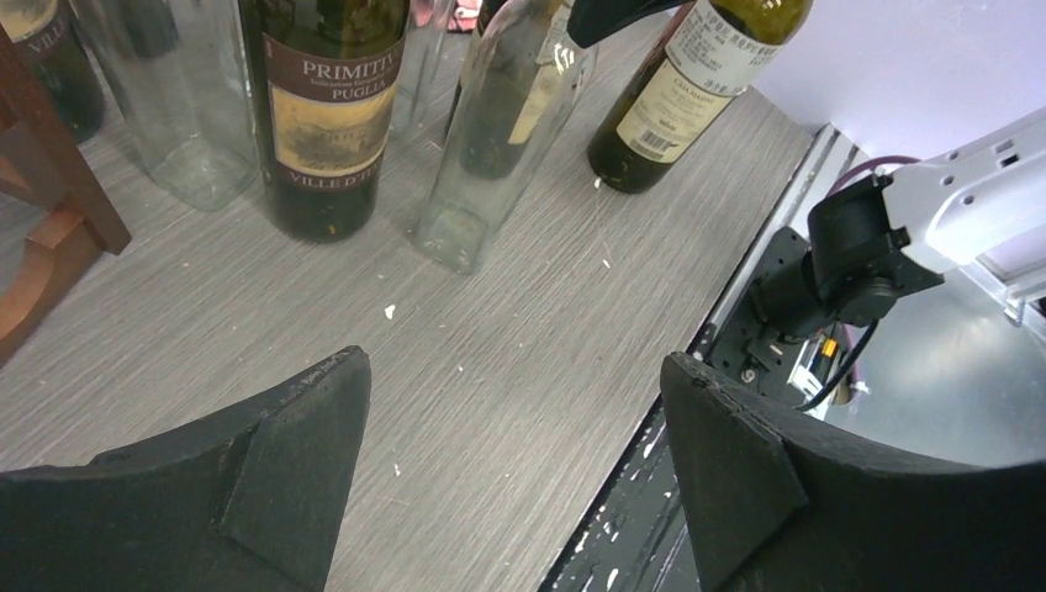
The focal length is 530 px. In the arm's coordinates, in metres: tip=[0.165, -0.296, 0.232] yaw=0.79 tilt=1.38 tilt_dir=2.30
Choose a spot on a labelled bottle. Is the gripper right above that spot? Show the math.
Labelled bottle: at (52, 62)
Where the gripper would land: (407, 486)
Gap right in the image ~ -0.230 m
Gap up in the image ~ 0.204 m
Image right, in the arm's axes = (cos(yaw), sin(yaw)) = (cos(0.79), sin(0.79)) = (0.704, 0.710)
Image up, in the arm's axes = (-sin(yaw), cos(yaw)) = (-0.710, 0.704)
Move = gap right * image right + gap up * image up = -0.230 * (0.704, 0.710) + 0.204 * (-0.710, 0.704) = (-0.307, -0.020) m
Goal = tip + move = (0.165, -0.296) + (-0.307, -0.020) = (-0.142, -0.316) m
Distance to move = sqrt((-0.307)**2 + (-0.020)**2) = 0.308 m
Lined up (within 0.02 m)? 0.308 >= 0.02, so no
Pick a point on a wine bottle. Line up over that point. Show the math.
Wine bottle: at (724, 37)
Where the gripper would land: (407, 486)
Gap right in the image ~ 0.152 m
Gap up in the image ~ 0.257 m
Image right, in the arm's axes = (cos(yaw), sin(yaw)) = (cos(0.79), sin(0.79)) = (0.704, 0.710)
Image up, in the arm's axes = (-sin(yaw), cos(yaw)) = (-0.710, 0.704)
Move = gap right * image right + gap up * image up = 0.152 * (0.704, 0.710) + 0.257 * (-0.710, 0.704) = (-0.075, 0.289) m
Goal = tip + move = (0.165, -0.296) + (-0.075, 0.289) = (0.090, -0.007) m
Distance to move = sqrt((-0.075)**2 + 0.289**2) = 0.299 m
Lined up to begin with (within 0.02 m)? 0.299 >= 0.02, so no
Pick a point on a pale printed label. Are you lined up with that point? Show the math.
Pale printed label: at (674, 111)
Where the gripper would land: (407, 486)
Gap right in the image ~ 0.155 m
Gap up in the image ~ 0.260 m
Image right, in the arm's axes = (cos(yaw), sin(yaw)) = (cos(0.79), sin(0.79)) = (0.704, 0.710)
Image up, in the arm's axes = (-sin(yaw), cos(yaw)) = (-0.710, 0.704)
Move = gap right * image right + gap up * image up = 0.155 * (0.704, 0.710) + 0.260 * (-0.710, 0.704) = (-0.075, 0.293) m
Goal = tip + move = (0.165, -0.296) + (-0.075, 0.293) = (0.090, -0.003) m
Distance to move = sqrt((-0.075)**2 + 0.293**2) = 0.302 m
Lined up (within 0.02 m)? 0.302 >= 0.02, so no
